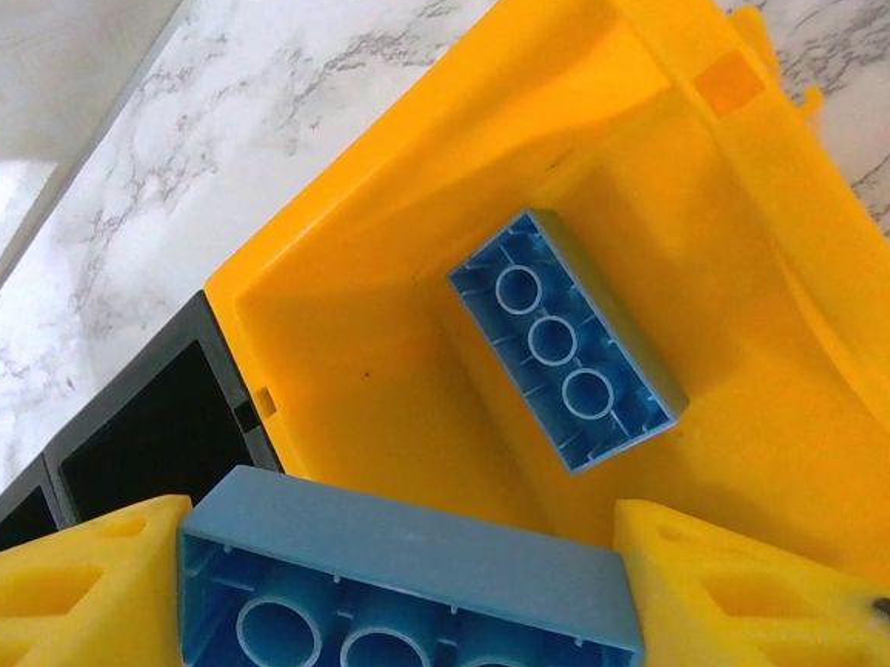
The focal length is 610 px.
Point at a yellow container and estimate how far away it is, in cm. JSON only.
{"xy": [607, 102], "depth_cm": 13.7}
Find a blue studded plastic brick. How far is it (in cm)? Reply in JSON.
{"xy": [307, 575], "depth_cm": 9.0}
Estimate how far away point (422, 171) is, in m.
0.12
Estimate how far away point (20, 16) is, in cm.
24.6
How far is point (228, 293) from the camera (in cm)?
14.6
